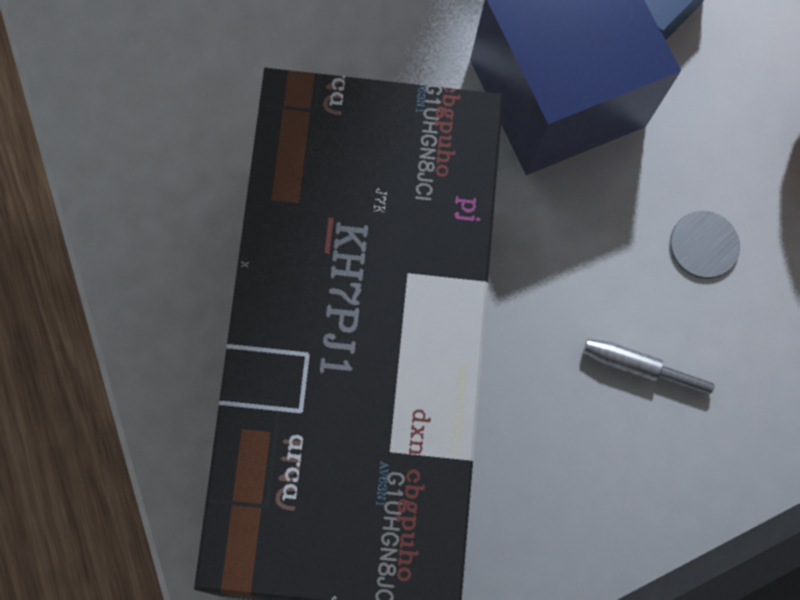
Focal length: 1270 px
Next, the distance between the box @ (354, 344) and the coin @ (704, 244). [inches] A rough figure will do. Don't use digits. Answer: six inches
If I'm looking through this camera, how far away is the spot at (57, 531), in inches? A rough figure will do. Don't use digits. Answer: fifty inches
Camera distance of the box @ (354, 344), in inches? A rough figure will do. Don't use digits. Answer: thirteen inches
At what distance from the camera does the plug @ (642, 364) appear, in inches? A rough figure will do. Don't use digits. Answer: sixteen inches
Determine whether the block @ (571, 72) is located at a distance greater than 8 inches from the camera. Answer: yes
